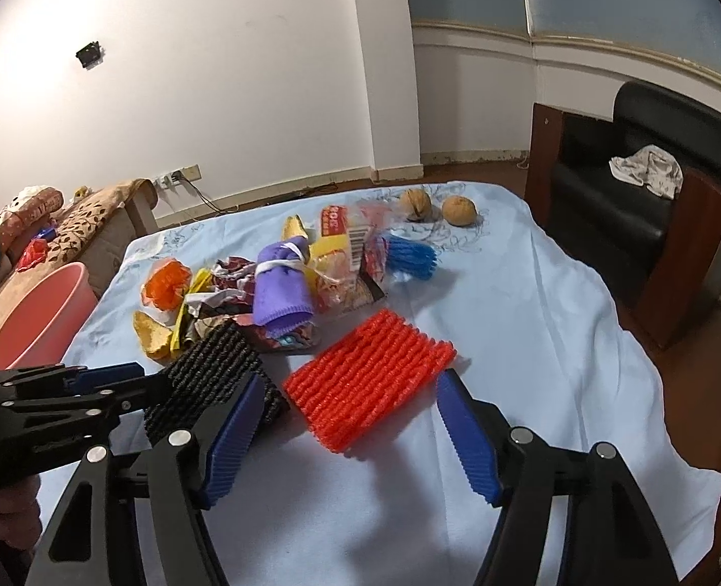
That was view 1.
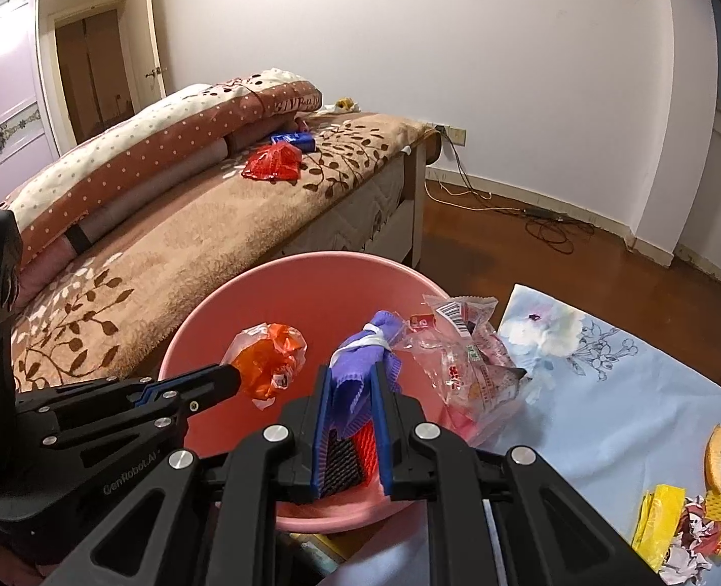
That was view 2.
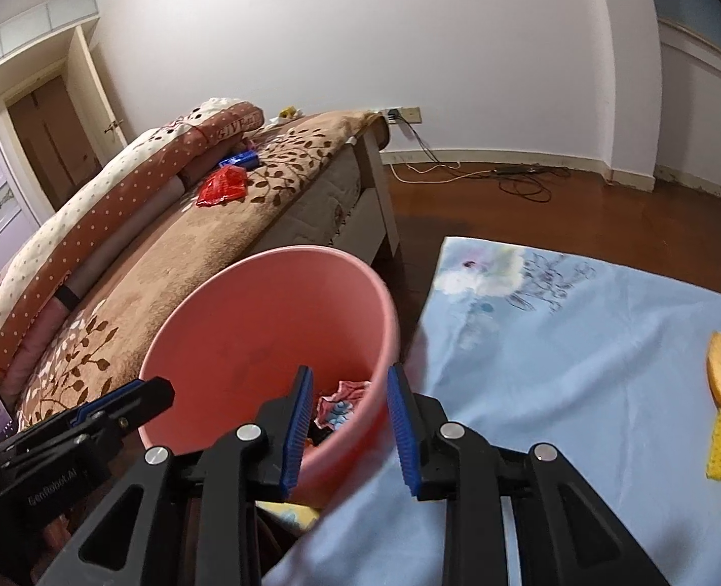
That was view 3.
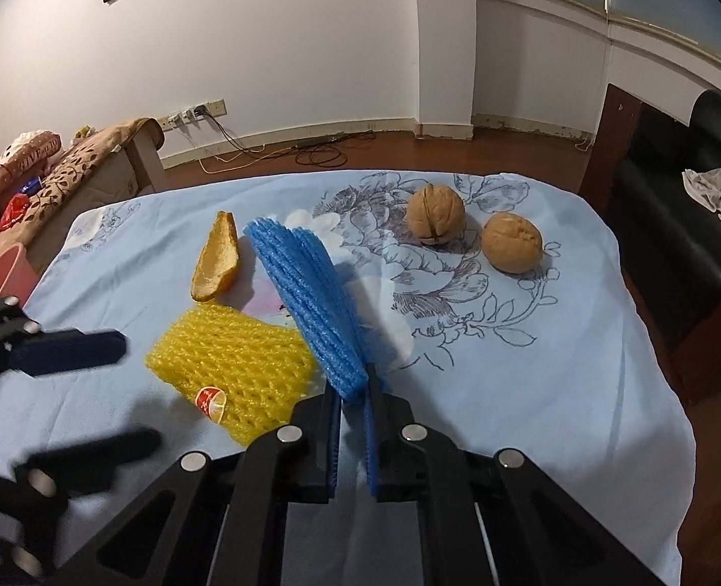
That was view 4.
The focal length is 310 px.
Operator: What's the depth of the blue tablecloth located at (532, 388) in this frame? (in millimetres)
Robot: Looking through the camera, the blue tablecloth located at (532, 388) is about 123 mm away.
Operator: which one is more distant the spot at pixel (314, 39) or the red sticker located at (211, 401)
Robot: When the spot at pixel (314, 39) and the red sticker located at (211, 401) are compared by camera distance, the farther is the spot at pixel (314, 39).
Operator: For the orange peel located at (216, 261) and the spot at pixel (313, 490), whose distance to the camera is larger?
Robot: Comparing the spot at pixel (313, 490) and the orange peel located at (216, 261), the more distant object is the orange peel located at (216, 261).
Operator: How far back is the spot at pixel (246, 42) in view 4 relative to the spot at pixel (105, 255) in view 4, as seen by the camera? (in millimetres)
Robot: The distance from the camera to the spot at pixel (246, 42) in view 4 exceeds that to the spot at pixel (105, 255) in view 4 by 866 mm.
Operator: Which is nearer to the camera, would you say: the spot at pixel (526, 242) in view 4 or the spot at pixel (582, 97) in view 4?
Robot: Checking the spot at pixel (526, 242) in view 4 against the spot at pixel (582, 97) in view 4, the one with less depth is the spot at pixel (526, 242) in view 4.
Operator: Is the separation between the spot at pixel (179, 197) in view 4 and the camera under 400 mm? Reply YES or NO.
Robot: YES
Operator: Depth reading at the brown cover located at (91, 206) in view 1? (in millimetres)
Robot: Looking through the camera, the brown cover located at (91, 206) in view 1 is about 645 mm away.
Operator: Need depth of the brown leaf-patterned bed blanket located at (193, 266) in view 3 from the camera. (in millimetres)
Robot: From the lens, the brown leaf-patterned bed blanket located at (193, 266) in view 3 is about 381 mm away.
